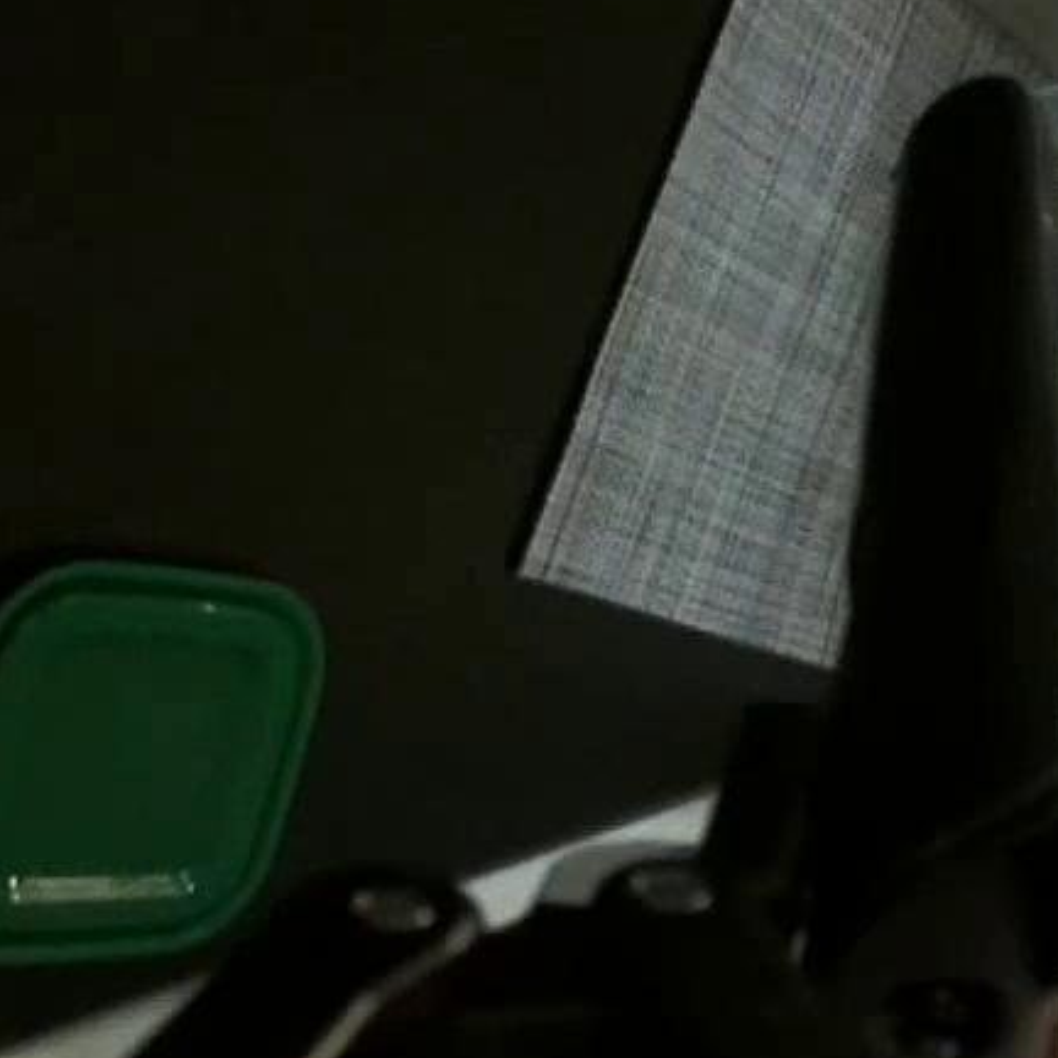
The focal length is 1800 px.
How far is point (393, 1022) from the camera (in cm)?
11.1
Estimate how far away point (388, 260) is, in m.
0.409
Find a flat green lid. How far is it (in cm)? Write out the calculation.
Location: (121, 767)
Endpoints: (72, 962), (171, 566)
Size in pixels = √((171 - 72)² + (962 - 566)²) = 408 px
Physical size ≈ 9.3 cm
Depth = focal length · physical size / size in pixels = 1800 · 9.3 / 408 = 41.0 cm
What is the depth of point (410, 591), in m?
0.447
